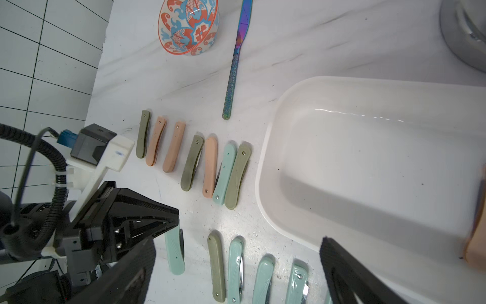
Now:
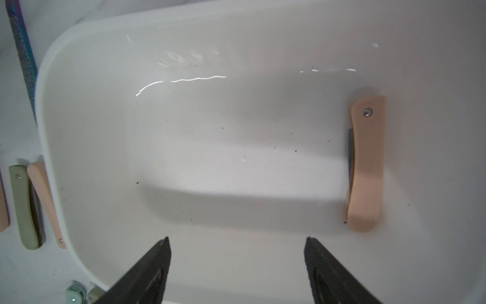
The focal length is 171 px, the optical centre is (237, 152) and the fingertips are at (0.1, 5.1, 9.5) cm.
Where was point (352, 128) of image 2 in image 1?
[484, 181]
